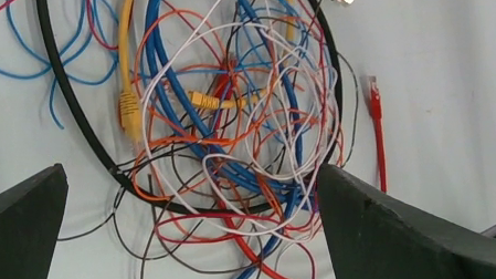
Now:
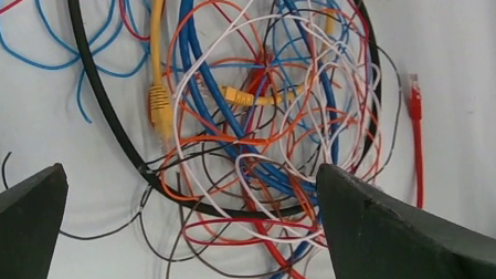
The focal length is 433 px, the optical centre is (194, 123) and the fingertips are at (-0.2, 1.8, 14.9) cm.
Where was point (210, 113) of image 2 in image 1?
[178, 117]
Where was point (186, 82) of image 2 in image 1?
[153, 88]
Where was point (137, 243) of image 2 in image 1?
[111, 243]
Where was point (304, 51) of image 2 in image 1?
[266, 56]
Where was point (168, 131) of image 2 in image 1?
[138, 134]
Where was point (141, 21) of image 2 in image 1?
[110, 32]
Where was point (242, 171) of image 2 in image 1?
[210, 170]
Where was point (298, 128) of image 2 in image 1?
[264, 129]
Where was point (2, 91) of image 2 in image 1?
out of view
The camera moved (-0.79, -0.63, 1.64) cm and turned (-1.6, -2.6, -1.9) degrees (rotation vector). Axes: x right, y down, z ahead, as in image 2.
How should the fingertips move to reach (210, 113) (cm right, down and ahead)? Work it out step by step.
Match in image 1: (178, 117)
Lens distortion: small
Corrected for the turn = (178, 117) rotated by (1.6, 2.6, 1.9) degrees = (198, 105)
Shift in x = 198 − 210 = -12 px
Pixels from centre = 198 − 194 = 4 px
Depth = (focal length × move right − pixels from centre × move ahead) / shift = (433 × (-0.79) − 4 × 1.64) / (-12) = (-342.07 − 6.56) / (-12) = -348.63 / (-12) = 29.1 cm
Right of the camera = (x − centre x) × depth / focal length = (210 − 194) × 29.1 / 433 = 1.1 cm
Down from the camera = (y − centre y) × depth / focal length = (113 − 123) × 29.1 / 433 = -0.7 cm
From the fingertips = (right, down, depth) − fingertips = (1.1, -0.7, 29.1) − (-0.2, 1.8, 14.9) = (1.3, -2.5, 14.2) cm
Between the fingers? no
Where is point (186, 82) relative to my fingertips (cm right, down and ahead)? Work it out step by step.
Match in image 1: (153, 88)
Lens distortion: small
Corrected for the turn = (153, 88) rotated by (1.6, 2.6, 1.9) degrees = (174, 75)
Shift in x = 174 − 186 = -12 px
Pixels from centre = 174 − 194 = -20 px
Depth = (focal length × move right − pixels from centre × move ahead) / shift = (433 × (-0.79) − (-20) × 1.64) / (-12) = (-342.07 − (-32.8)) / (-12) = -309.27 / (-12) = 25.8 cm
Right of the camera = (x − centre x) × depth / focal length = (186 − 194) × 25.8 / 433 = -0.5 cm
Down from the camera = (y − centre y) × depth / focal length = (82 − 123) × 25.8 / 433 = -2.4 cm
From the fingertips = (right, down, depth) − fingertips = (-0.5, -2.4, 25.8) − (-0.2, 1.8, 14.9) = (-0.3, -4.2, 10.9) cm
Between the fingers? no
